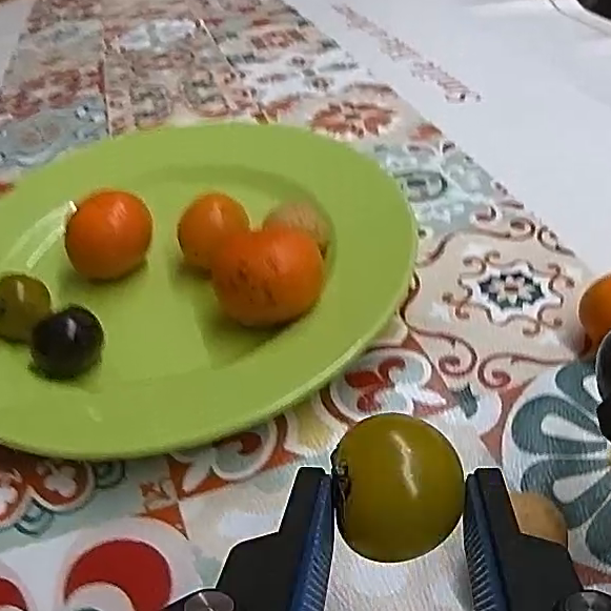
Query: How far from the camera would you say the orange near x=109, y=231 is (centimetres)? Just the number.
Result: 24.2
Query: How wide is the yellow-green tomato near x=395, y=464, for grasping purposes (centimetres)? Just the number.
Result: 2.4
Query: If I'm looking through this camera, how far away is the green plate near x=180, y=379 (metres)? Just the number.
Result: 0.215
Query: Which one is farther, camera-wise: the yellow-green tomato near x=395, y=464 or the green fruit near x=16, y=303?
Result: green fruit
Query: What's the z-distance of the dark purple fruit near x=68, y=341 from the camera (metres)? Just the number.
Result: 0.207
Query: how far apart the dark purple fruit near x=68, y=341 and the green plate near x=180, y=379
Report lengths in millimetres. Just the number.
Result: 43
